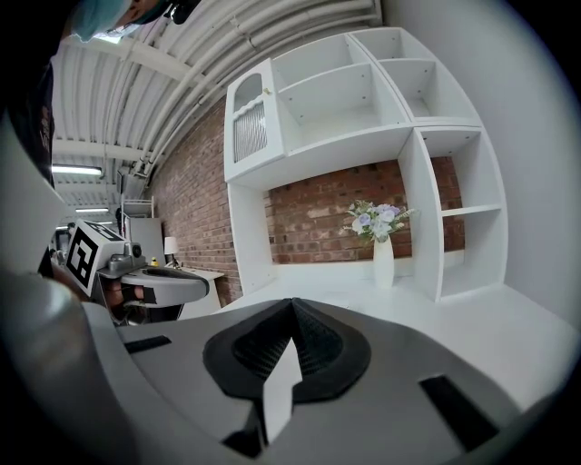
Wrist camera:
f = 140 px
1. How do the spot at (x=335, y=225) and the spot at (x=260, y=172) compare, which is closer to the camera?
the spot at (x=260, y=172)
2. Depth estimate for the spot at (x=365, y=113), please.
489mm
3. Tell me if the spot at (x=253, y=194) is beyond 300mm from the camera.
yes
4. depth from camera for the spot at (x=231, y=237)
1018mm
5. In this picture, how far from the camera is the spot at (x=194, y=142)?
1260mm
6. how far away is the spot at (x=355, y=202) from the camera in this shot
628mm
